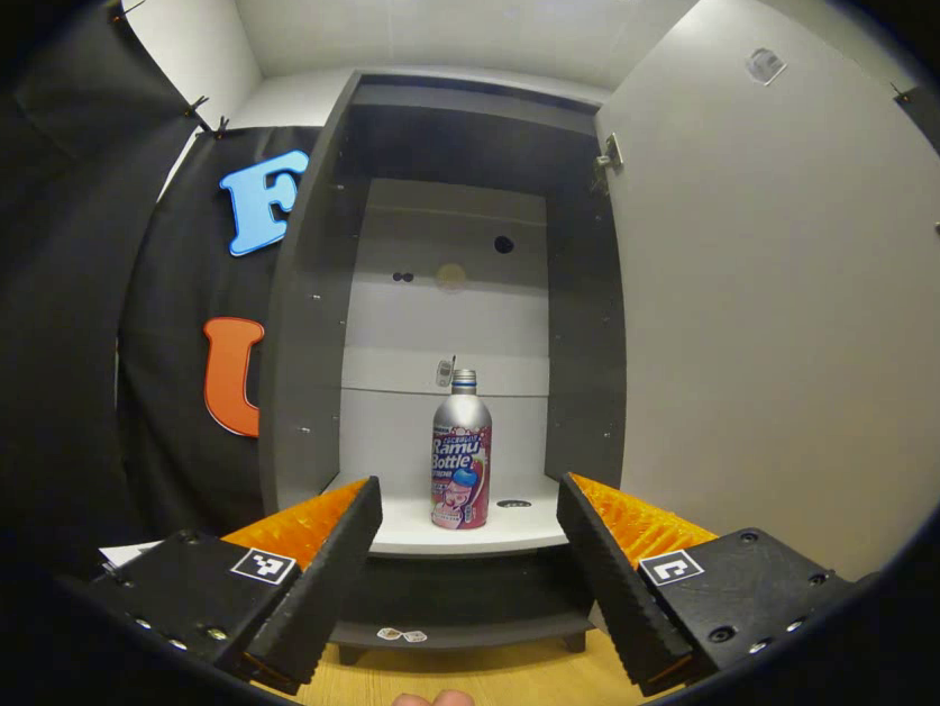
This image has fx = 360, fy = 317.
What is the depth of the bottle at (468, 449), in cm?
36.0
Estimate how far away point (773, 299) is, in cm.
18.9
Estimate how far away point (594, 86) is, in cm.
154.4
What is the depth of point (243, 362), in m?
0.661
